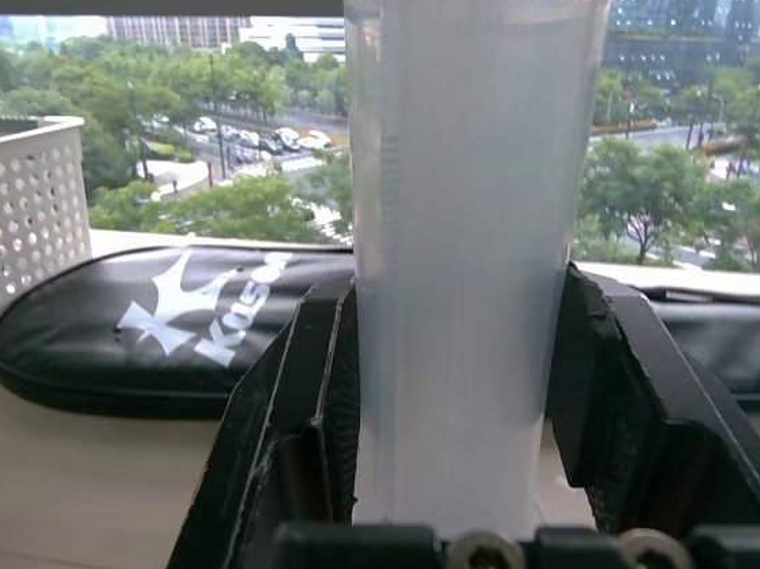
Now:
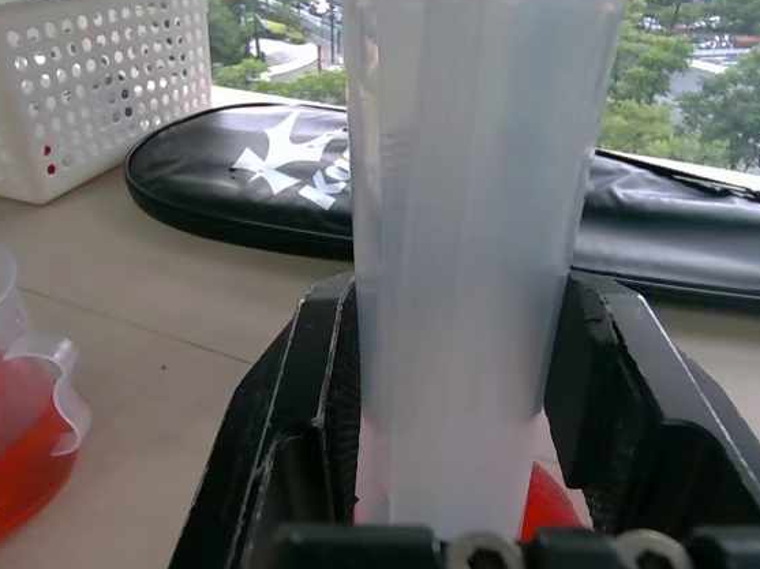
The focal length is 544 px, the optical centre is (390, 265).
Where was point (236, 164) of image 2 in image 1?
[121, 323]
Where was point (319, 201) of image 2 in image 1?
[218, 356]
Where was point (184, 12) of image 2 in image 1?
[55, 164]
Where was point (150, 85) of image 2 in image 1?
[17, 243]
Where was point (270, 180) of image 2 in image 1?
[161, 338]
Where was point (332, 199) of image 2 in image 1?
[231, 353]
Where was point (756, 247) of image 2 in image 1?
hidden
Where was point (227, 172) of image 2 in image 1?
[110, 334]
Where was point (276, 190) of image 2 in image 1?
[168, 349]
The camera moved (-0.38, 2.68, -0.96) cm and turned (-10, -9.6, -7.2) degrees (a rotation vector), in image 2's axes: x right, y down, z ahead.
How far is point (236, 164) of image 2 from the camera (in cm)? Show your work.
In image 1: (121, 323)
Lens distortion: small
Corrected for the turn = (121, 323) rotated by (10, 9.6, 7.2) degrees = (227, 201)
Disparity in y = 201 - 164 = 37 px
Pixels from centre = 201 - 265 = -64 px
Depth = (focal length · move down - pixels from centre · move ahead) / disparity = (544 · 2.68 - (-64) · (-0.96)) / 37 = (1457.92 - 61.44) / 37 = 1396.48 / 37 = 37.7 cm
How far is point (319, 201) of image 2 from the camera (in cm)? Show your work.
In image 1: (218, 356)
Lens distortion: small
Corrected for the turn = (218, 356) rotated by (10, 9.6, 7.2) degrees = (312, 243)
Disparity in y = 243 - 201 = 42 px
Pixels from centre = 243 - 265 = -22 px
Depth = (focal length · move down - pixels from centre · move ahead) / disparity = (544 · 2.68 - (-22) · (-0.96)) / 42 = (1457.92 - 21.12) / 42 = 1436.8 / 42 = 34.2 cm
